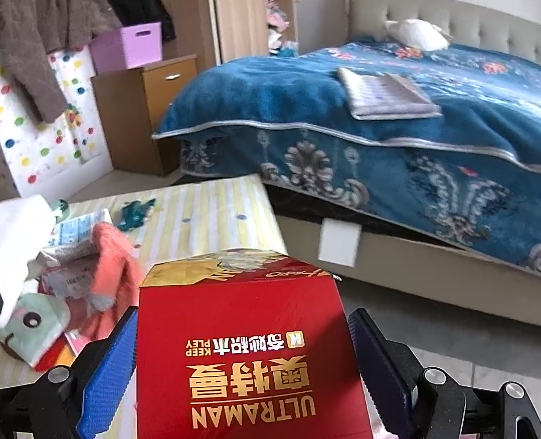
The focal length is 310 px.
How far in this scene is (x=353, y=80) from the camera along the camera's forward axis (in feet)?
1.868

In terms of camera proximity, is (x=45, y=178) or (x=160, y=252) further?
(x=45, y=178)

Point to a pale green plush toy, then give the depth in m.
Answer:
(34,323), 0.240 m

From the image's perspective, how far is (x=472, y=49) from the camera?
1510 millimetres

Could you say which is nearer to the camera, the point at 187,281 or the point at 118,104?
the point at 187,281

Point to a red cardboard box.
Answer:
(247,392)

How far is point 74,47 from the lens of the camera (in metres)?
1.131

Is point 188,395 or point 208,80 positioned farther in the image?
point 208,80

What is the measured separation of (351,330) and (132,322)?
81mm

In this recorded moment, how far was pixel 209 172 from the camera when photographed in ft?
2.283

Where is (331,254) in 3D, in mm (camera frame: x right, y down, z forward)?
(133, 75, 664)

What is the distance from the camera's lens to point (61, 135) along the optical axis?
1.288m

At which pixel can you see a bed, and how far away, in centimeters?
[418, 133], 44.3 centimeters

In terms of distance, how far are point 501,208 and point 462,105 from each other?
18.7 centimetres

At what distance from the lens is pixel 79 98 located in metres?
1.332

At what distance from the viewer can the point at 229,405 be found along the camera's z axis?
3.29 inches

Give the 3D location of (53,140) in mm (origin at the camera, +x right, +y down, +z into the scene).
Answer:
(-1085, -417, 1252)

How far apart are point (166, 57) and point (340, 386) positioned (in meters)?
1.785

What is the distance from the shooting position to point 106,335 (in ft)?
0.815

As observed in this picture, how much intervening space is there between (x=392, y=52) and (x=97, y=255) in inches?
74.11
